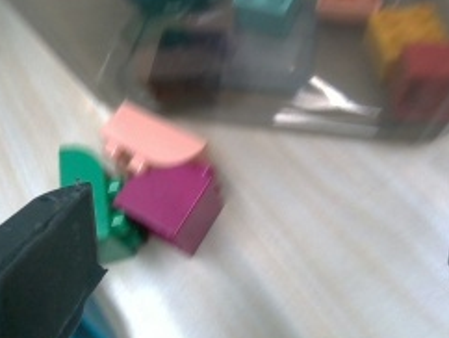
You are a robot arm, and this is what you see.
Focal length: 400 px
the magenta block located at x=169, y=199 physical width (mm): 38
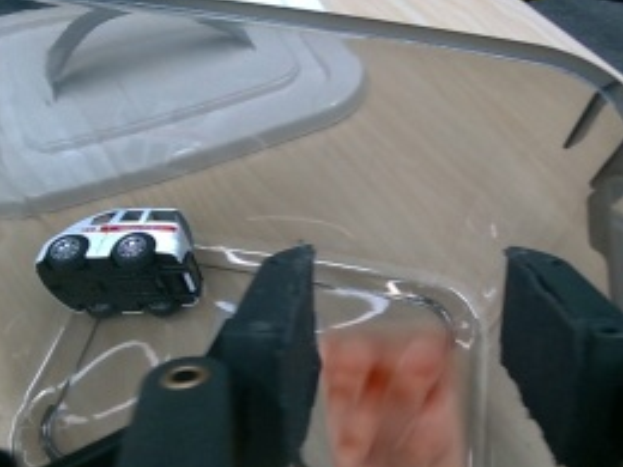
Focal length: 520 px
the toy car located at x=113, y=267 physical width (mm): 62
